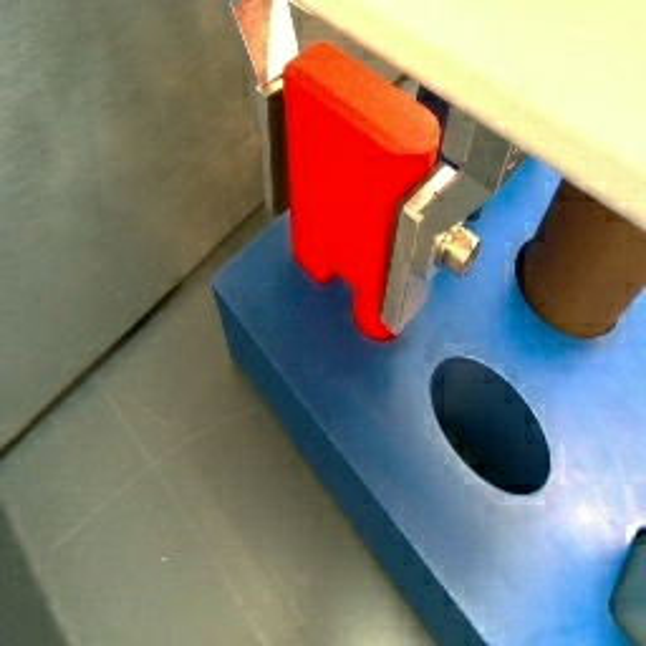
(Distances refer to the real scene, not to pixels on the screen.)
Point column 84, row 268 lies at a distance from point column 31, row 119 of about 5.5 cm.
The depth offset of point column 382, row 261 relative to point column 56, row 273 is -6.7 cm.
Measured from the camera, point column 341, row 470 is 14.5 cm away.
